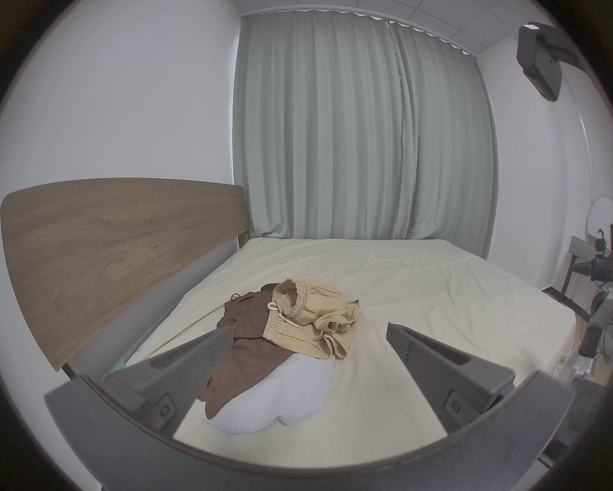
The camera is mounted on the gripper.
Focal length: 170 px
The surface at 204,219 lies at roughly 804 mm from the camera.
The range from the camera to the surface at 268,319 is 438 mm.
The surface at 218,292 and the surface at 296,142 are 1248 mm apart.
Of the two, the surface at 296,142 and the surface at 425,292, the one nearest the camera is the surface at 425,292.
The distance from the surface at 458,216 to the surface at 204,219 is 2266 mm.
